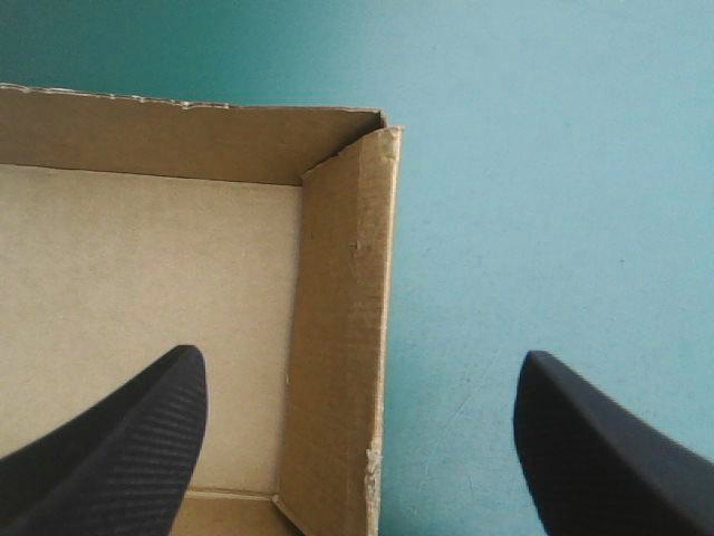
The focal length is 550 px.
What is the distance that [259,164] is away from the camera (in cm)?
29.0

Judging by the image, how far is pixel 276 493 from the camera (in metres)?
0.300

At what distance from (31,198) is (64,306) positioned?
0.215ft

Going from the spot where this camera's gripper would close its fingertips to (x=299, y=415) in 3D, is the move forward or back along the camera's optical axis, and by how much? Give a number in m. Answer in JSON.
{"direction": "forward", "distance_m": 0.165}

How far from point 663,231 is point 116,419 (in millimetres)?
337

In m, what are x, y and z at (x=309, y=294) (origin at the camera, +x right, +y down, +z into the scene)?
(-0.024, 0.028, 0.293)

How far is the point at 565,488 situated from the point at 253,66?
31.0 cm

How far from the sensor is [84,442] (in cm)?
8.0

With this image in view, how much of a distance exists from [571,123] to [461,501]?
0.234 meters

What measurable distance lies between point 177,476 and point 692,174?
35.1cm

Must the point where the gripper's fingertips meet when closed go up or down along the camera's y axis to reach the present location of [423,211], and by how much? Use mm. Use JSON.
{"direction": "up", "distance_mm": 51}

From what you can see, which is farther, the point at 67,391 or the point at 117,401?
the point at 67,391

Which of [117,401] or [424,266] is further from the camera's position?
[424,266]

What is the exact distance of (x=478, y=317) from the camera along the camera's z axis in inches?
12.75

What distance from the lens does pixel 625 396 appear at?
0.318 metres

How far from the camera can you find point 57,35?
0.345 m

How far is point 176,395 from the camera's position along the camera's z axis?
0.337ft

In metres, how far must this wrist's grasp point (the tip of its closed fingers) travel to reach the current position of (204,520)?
0.199

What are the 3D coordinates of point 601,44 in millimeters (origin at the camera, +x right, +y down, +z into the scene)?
(159, -128, 359)

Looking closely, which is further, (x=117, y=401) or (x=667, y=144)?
(x=667, y=144)

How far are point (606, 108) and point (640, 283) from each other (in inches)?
4.37

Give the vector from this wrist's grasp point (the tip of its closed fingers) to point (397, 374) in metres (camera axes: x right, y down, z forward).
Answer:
(0.023, 0.044, 0.194)

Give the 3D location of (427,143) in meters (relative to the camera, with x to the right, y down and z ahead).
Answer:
(0.045, -0.061, 0.342)

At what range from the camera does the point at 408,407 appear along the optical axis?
313mm

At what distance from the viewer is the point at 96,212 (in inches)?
12.50
